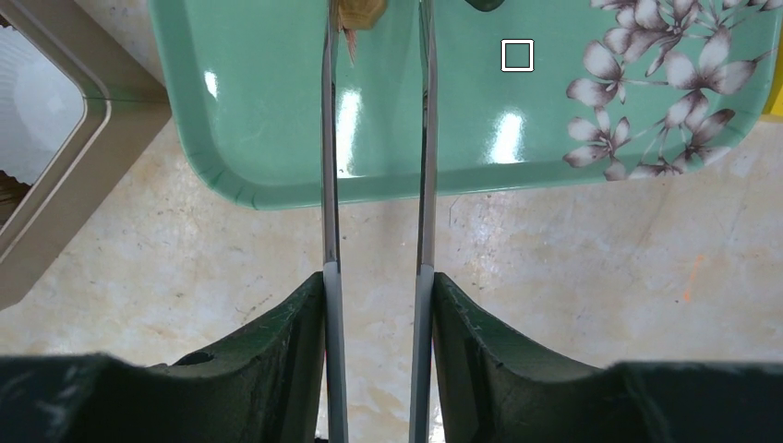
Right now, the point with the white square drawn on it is 5.8 inches from the gripper tips.
